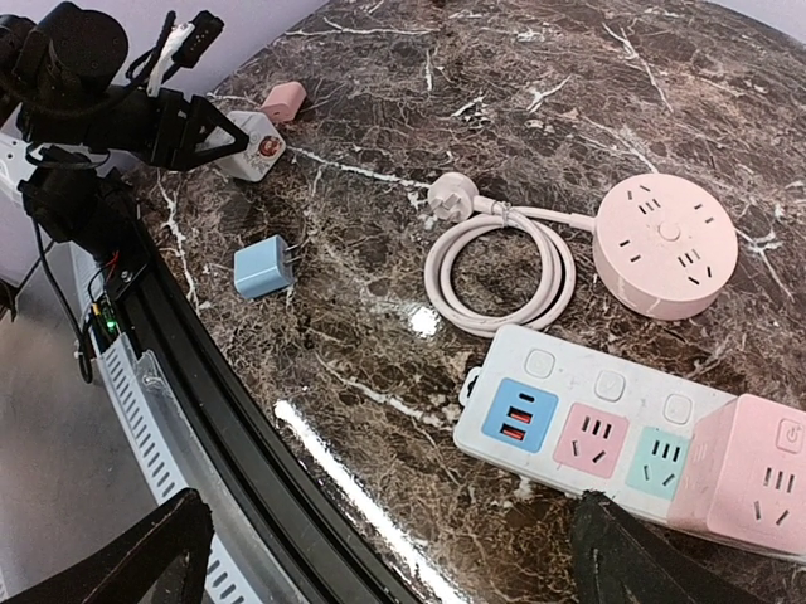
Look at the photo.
the plug at (265,267) width (real):
0.049 m
estimated 3D distance, the white power strip at (631,414) to the plug at (265,267):
0.275 m
the white power strip at (631,414) or the plug at (265,267) in front:
The white power strip
